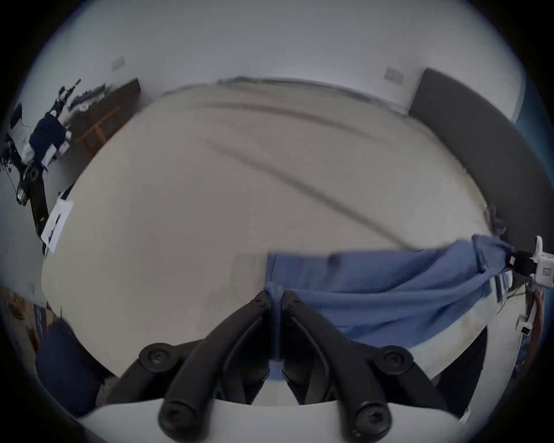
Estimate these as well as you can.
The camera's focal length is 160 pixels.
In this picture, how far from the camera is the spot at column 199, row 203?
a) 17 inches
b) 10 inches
b
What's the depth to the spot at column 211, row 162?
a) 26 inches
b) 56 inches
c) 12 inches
c
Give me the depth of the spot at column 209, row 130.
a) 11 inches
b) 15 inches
b
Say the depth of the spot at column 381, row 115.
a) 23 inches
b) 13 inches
a
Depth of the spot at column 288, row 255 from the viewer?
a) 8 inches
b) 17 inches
a
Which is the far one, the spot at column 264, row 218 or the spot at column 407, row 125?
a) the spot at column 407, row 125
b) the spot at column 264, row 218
a
